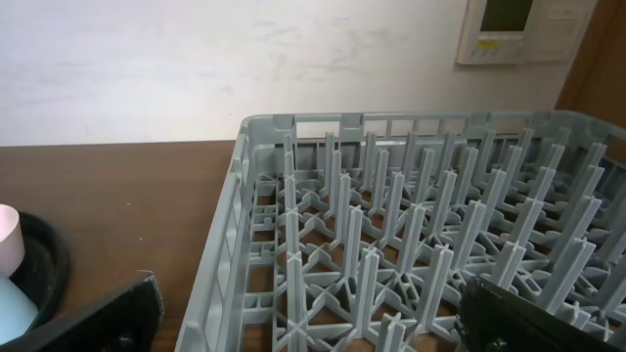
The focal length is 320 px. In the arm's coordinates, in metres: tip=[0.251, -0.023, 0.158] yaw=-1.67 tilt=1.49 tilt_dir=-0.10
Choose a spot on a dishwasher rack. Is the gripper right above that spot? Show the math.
Dishwasher rack: pixel (292, 127)
Going straight down, the gripper lands: below the image
Gap right in the image ≈ -0.025 m
Gap up in the image ≈ 0.347 m
Image right, in the arm's axes = (cos(yaw), sin(yaw)) = (cos(-1.67), sin(-1.67)) = (-0.099, -0.995)
Image up, in the arm's axes = (-sin(yaw), cos(yaw)) = (0.995, -0.099)
Move = gap right × image right + gap up × image up = -0.025 × (-0.099, -0.995) + 0.347 × (0.995, -0.099) = (0.348, -0.009) m
Target = tip + move = (0.251, -0.023) + (0.348, -0.009) = (0.599, -0.032) m
Distance to move = √(0.348² + (-0.009)²) = 0.348 m
Lined up (within 0.02 m)? 0.348 ≥ 0.02, so no
